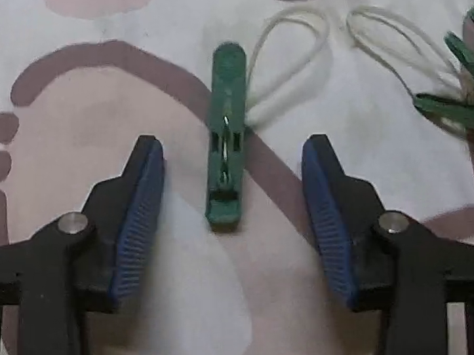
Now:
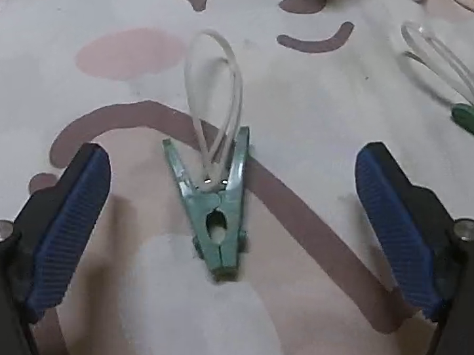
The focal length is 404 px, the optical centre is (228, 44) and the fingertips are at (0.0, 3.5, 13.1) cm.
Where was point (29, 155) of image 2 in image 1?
out of view
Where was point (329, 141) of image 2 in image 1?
[299, 88]
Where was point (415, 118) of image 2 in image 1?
[388, 74]
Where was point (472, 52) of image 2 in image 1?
[449, 17]
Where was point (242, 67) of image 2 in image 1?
[214, 11]
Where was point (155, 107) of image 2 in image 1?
[122, 47]
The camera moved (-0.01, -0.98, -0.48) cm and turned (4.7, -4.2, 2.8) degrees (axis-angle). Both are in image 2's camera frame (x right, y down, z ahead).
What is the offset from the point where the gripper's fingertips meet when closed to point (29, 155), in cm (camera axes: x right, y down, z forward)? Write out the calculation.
Match in image 1: out of view, so can't triangulate
Estimated depth: about 13.9 cm
Right of the camera: about -7.8 cm
Down from the camera: about 4.3 cm
Offset = (right, down, depth) - fingertips = (-7.8, 4.3, 13.9) - (0.0, 3.5, 13.1) = (-7.8, 0.8, 0.8) cm
Between the fingers? no
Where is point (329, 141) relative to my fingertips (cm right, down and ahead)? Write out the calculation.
Match in image 1: (299, 88)
Lens distortion: too large to triangulate
Estimated depth: about 14.6 cm
Right of the camera: about 3.8 cm
Down from the camera: about 3.7 cm
Offset = (right, down, depth) - fingertips = (3.8, 3.7, 14.6) - (0.0, 3.5, 13.1) = (3.8, 0.2, 1.5) cm
Between the fingers? maybe
